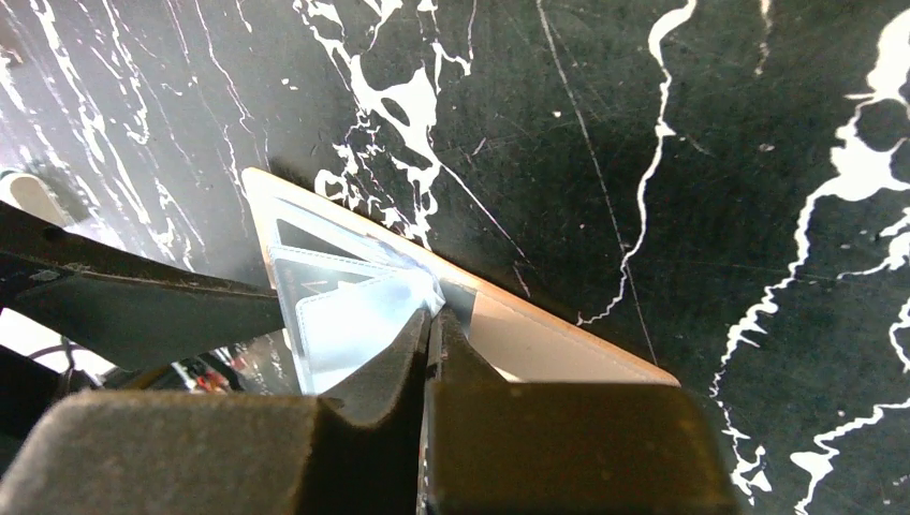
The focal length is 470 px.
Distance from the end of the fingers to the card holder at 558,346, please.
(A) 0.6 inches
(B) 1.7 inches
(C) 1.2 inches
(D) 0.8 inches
B
